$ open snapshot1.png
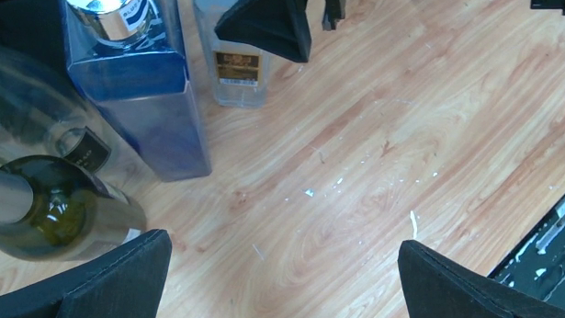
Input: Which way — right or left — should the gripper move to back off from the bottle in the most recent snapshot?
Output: right
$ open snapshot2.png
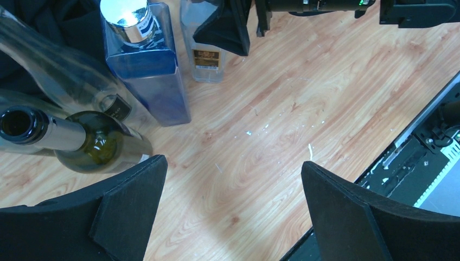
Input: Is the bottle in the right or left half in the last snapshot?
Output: left
